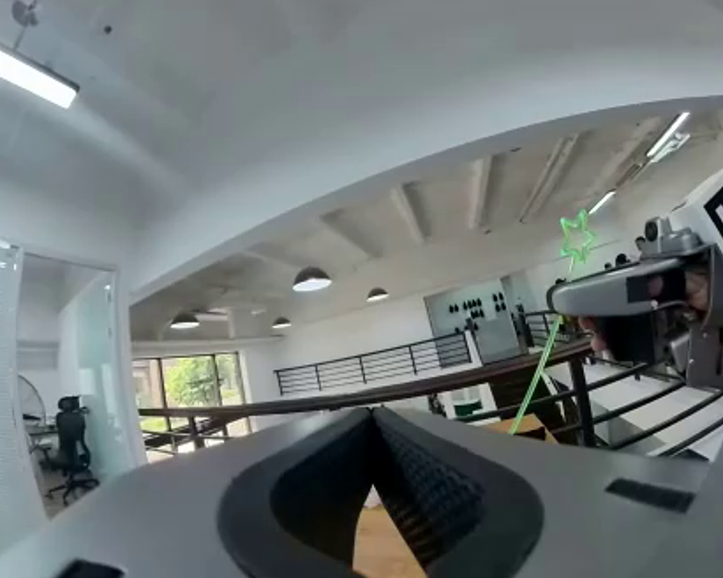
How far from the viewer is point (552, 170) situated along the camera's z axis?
386.5cm

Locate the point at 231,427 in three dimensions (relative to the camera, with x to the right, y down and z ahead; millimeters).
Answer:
(-3478, 3714, 6329)

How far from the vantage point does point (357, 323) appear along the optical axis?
7.50m

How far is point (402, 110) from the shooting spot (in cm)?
139.5

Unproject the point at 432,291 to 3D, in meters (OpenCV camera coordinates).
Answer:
(1.916, 0.077, 6.965)

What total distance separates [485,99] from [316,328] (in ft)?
23.77

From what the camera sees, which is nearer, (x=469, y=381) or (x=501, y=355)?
(x=469, y=381)

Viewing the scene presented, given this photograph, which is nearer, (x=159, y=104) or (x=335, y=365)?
(x=159, y=104)

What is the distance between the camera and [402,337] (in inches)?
281.79

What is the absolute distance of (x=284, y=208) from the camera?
1.60m

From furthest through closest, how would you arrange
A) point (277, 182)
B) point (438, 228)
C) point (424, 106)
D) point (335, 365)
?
point (335, 365) > point (438, 228) > point (277, 182) > point (424, 106)

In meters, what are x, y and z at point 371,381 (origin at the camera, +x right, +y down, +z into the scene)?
(0.262, 2.621, 7.280)

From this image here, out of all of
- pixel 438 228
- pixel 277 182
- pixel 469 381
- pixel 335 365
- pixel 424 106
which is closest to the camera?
pixel 469 381

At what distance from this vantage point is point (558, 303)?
0.18 meters

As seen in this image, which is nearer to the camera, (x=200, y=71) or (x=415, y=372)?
(x=200, y=71)

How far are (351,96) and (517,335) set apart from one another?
7391 millimetres

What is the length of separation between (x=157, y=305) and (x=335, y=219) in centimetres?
394.5

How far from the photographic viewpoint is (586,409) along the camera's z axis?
94.5 centimetres

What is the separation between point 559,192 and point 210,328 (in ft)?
28.07

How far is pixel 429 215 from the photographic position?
18.592 feet

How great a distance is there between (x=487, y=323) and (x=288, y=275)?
560.7cm

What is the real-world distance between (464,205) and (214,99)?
16.432ft

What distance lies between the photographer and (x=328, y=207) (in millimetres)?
1623
